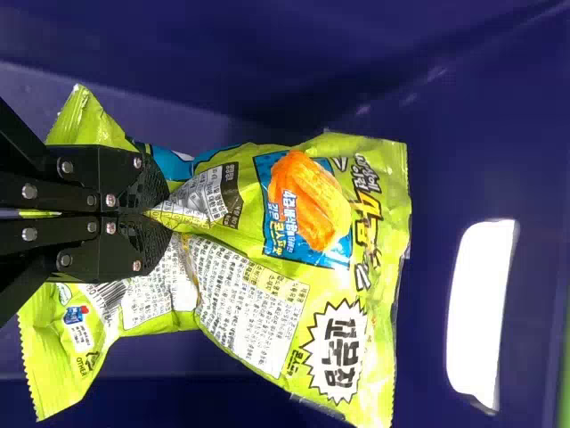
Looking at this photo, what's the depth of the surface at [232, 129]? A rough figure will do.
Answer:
About 30 centimeters.
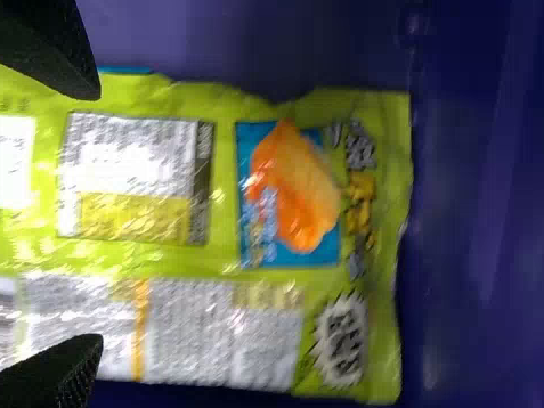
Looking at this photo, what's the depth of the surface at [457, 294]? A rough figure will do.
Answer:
About 21 centimeters.
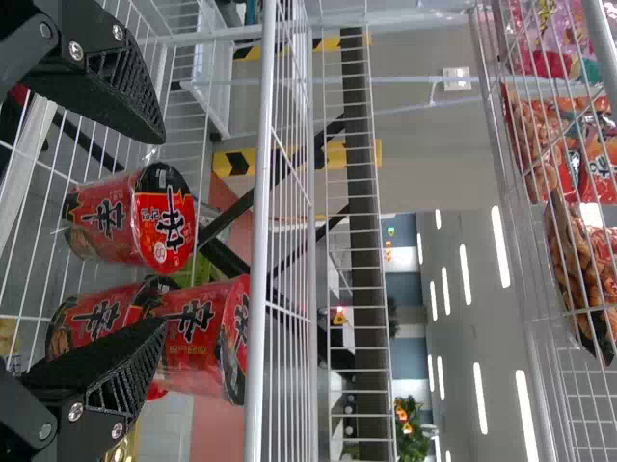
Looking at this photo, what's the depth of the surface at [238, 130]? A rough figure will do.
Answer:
About 179 centimeters.
